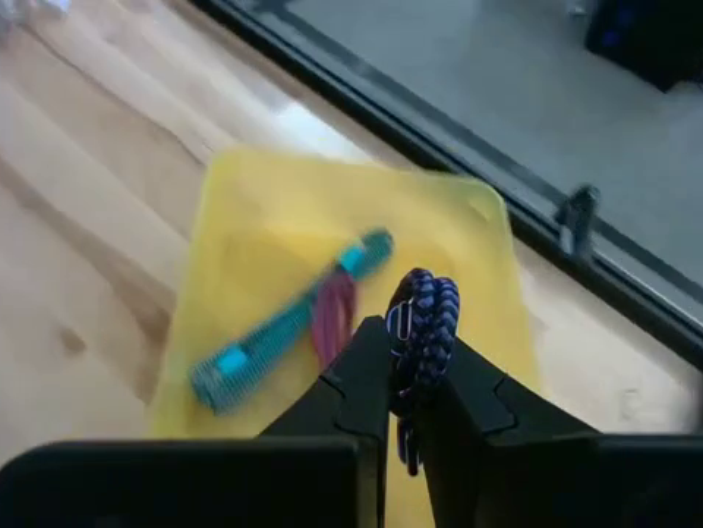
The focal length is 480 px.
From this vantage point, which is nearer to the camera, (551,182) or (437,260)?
(437,260)

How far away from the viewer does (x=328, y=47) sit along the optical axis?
6.523ft

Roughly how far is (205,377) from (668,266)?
186.9cm

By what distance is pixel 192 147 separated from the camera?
37.2 centimetres

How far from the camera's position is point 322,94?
0.430 m

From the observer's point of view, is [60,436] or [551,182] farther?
[551,182]

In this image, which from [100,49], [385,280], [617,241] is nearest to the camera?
[385,280]

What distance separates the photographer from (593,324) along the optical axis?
35.4 centimetres

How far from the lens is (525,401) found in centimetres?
6.8

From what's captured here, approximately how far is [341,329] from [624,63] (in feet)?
8.744

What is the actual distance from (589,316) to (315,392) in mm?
342

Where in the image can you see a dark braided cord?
(419, 317)

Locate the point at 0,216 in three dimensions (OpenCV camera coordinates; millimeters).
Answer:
(-226, -31, 310)

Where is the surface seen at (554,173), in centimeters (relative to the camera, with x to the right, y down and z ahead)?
(78.8, -35.0, 183.5)

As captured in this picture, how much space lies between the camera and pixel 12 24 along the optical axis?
0.403 m

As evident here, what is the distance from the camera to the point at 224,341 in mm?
294

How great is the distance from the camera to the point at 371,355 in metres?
0.084

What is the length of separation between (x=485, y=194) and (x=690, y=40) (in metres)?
2.516
